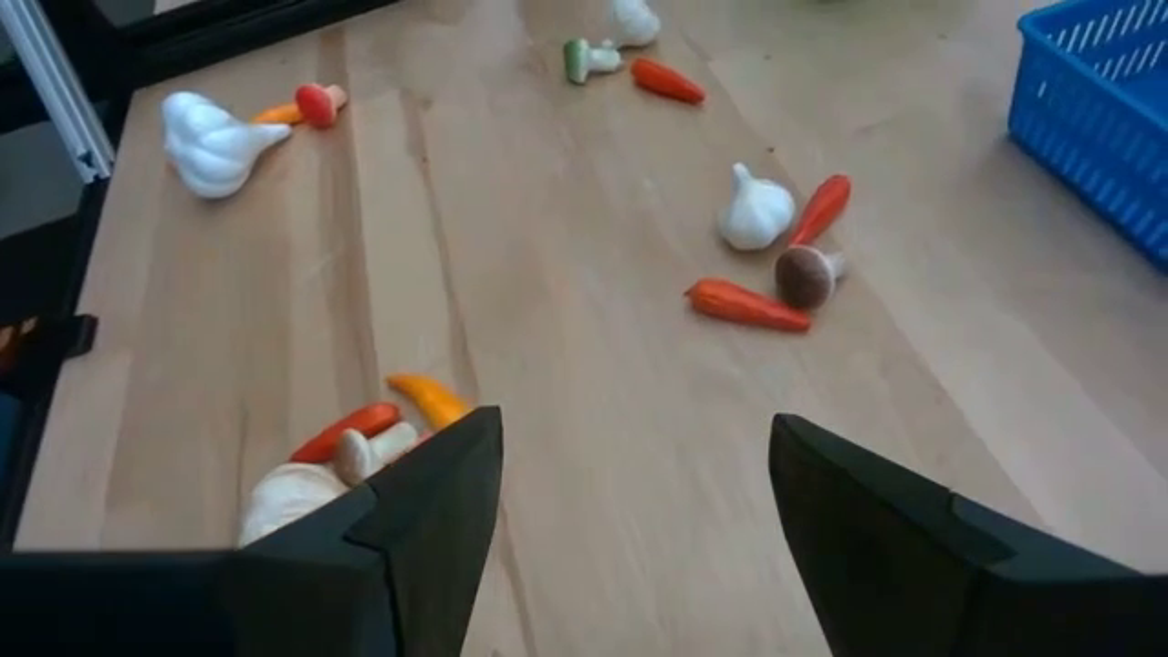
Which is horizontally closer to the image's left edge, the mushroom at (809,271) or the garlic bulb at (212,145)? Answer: The garlic bulb
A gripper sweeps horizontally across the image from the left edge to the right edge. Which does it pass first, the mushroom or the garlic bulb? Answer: The garlic bulb
